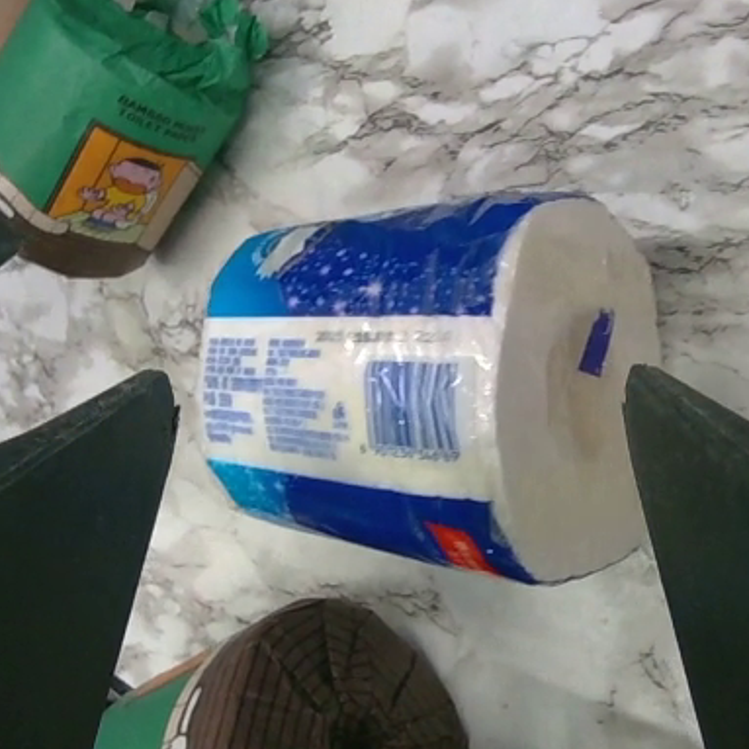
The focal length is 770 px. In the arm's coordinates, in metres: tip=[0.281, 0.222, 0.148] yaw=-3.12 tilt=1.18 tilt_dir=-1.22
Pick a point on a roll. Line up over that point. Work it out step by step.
Roll: pixel (415, 368)
Going straight down, the gripper lands at: (475, 392)
Error right in the picture ~ -0.018 m
Error up in the picture ~ 0.006 m
Picture right, in the arm's axes = (cos(yaw), sin(yaw)) = (cos(-3.12), sin(-3.12)) = (-1.000, -0.022)
Picture up, in the arm's axes = (-sin(yaw), cos(yaw)) = (0.022, -1.000)
Move = error right * picture right + error up * picture up = -0.018 * (-1.000, -0.022) + 0.006 * (0.022, -1.000) = (0.018, -0.006) m
Goal = tip + move = (0.281, 0.222) + (0.018, -0.006) = (0.299, 0.216) m
Distance to move = sqrt(0.018**2 + (-0.006)**2) = 0.019 m
Lined up before moving (within 0.02 m)? 0.019 < 0.02, so yes
